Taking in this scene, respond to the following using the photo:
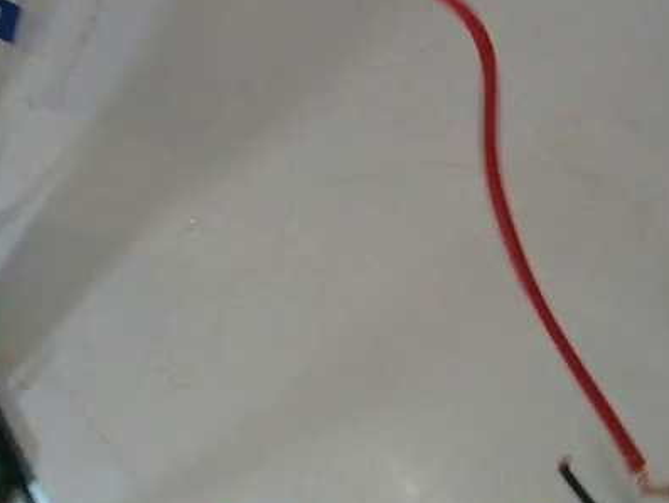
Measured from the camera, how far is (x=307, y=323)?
0.846 ft

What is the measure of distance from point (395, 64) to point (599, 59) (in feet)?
0.260

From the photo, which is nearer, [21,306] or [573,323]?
[573,323]

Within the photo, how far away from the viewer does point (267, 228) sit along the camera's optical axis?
0.926 ft

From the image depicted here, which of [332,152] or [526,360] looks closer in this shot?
[526,360]

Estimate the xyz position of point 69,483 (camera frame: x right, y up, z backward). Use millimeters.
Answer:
(-132, -117, -334)

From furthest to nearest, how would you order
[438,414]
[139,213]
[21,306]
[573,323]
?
[21,306], [139,213], [438,414], [573,323]

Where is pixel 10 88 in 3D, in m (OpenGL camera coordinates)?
(-0.208, 0.104, -0.454)

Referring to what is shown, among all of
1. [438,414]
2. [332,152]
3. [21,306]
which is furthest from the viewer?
[21,306]

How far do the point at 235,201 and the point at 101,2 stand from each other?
18.3 centimetres

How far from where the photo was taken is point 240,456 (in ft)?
0.872

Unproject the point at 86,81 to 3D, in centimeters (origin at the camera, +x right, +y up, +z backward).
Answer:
(-13.9, 9.5, -39.6)

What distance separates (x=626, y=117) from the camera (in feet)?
0.649

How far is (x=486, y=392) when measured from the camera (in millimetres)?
206

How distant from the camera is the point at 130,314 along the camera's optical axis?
0.329 metres

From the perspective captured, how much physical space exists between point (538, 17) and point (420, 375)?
0.127m

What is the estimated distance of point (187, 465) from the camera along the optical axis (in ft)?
0.931

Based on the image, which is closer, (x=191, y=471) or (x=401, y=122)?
(x=401, y=122)

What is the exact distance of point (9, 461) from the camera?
364mm

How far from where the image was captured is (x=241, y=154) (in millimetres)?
302

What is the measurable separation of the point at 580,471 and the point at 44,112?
0.371 meters

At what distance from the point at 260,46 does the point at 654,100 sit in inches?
7.03

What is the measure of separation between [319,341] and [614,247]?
0.114 meters
